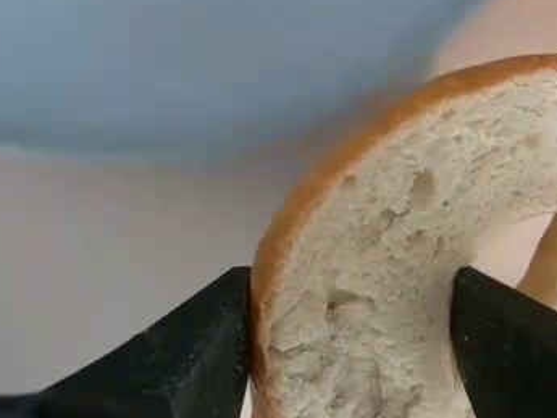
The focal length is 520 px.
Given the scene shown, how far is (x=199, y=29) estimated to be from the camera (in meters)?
0.141

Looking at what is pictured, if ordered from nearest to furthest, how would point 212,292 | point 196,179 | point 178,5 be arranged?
point 212,292 < point 178,5 < point 196,179

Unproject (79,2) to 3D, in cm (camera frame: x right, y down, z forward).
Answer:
(-5.0, -5.2, 13.3)

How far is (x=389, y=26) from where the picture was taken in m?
0.150

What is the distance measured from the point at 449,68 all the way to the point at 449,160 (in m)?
0.082

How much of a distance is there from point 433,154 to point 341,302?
0.033 m

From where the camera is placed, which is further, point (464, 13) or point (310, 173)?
point (464, 13)

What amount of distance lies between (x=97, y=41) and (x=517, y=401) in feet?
0.410

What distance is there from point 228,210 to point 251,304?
0.074 metres

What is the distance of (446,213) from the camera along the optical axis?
0.102 m

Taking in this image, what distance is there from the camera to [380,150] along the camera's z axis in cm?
9.4

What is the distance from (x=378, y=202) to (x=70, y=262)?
10.9cm

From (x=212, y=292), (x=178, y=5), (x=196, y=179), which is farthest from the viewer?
(x=196, y=179)

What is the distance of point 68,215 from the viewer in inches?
6.30

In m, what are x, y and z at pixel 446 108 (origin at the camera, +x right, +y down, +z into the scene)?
(0.031, -0.019, 0.095)

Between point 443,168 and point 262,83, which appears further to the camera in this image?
point 262,83

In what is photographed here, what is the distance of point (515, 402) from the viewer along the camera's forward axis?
0.256 ft

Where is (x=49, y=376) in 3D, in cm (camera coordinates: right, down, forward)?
(-7.6, 5.6, 18.0)

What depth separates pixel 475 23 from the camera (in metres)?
0.164

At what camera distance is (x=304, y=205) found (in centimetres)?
9.5

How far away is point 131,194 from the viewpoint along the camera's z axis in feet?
0.531

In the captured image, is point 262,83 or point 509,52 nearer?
point 262,83

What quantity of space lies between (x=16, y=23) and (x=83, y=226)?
60mm
